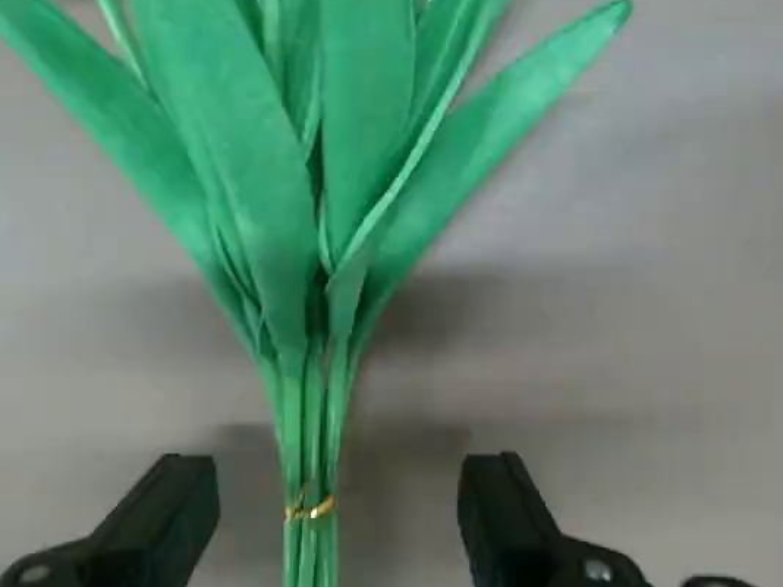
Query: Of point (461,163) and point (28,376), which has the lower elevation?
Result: point (28,376)
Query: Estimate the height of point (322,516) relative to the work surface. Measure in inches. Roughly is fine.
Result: approximately 1 inch
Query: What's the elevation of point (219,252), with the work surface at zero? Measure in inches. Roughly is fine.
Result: approximately 2 inches
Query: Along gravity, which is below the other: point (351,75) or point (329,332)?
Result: point (329,332)
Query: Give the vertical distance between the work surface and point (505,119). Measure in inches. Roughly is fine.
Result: approximately 2 inches
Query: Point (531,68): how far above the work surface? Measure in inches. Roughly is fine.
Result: approximately 2 inches
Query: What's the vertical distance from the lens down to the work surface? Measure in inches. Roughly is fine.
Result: approximately 8 inches
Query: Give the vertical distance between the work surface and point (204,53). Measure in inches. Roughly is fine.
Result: approximately 3 inches
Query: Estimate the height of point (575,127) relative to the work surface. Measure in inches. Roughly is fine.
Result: approximately 0 inches
